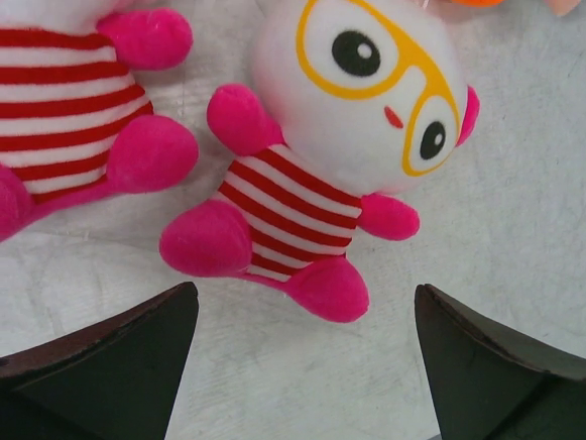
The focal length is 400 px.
(1) When the gripper slides sideways to push the pink-striped doll at 84,139, which side of the gripper leads, left or right, from the camera's view?
Solution: left
(2) Right or left: which direction should I push the pink-striped doll at 84,139 to close its gap with the photo's centre line?
Solution: right
